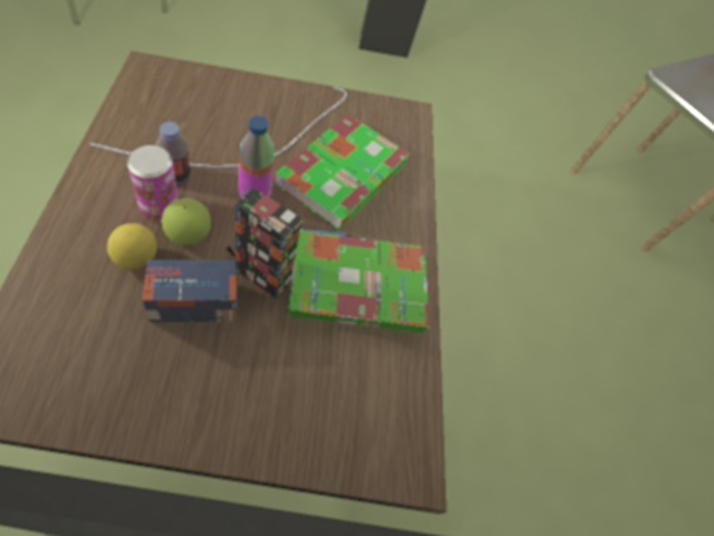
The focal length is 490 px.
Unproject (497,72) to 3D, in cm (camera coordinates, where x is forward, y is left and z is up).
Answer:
(227.2, -63.9, 90.1)

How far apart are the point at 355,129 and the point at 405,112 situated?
0.16 meters

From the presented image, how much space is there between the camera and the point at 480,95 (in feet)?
7.08

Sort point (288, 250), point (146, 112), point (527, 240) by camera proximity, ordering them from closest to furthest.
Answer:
point (288, 250), point (146, 112), point (527, 240)

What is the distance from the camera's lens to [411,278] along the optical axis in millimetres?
814

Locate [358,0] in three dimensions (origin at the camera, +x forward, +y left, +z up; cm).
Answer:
(238.2, -0.7, 133.8)

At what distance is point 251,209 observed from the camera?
2.072 ft

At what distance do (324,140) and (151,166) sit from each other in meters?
0.35

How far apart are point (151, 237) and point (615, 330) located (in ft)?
4.84

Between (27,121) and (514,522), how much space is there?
1.95 metres

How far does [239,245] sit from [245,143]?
0.16 m

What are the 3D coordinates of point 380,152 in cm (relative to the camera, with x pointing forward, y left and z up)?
(94.3, -4.3, 22.4)

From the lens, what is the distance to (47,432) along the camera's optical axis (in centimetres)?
60.4

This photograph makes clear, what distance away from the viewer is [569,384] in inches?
59.69

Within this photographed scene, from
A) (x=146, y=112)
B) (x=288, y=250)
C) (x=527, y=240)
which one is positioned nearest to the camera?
(x=288, y=250)

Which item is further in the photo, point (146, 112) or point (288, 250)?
point (146, 112)

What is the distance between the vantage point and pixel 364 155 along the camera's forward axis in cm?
93.1

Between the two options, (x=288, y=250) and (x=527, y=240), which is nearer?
(x=288, y=250)

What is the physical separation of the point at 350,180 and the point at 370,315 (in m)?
0.27

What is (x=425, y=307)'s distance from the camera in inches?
31.14

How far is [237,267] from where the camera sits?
2.508ft

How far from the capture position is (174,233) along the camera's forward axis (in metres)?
0.73
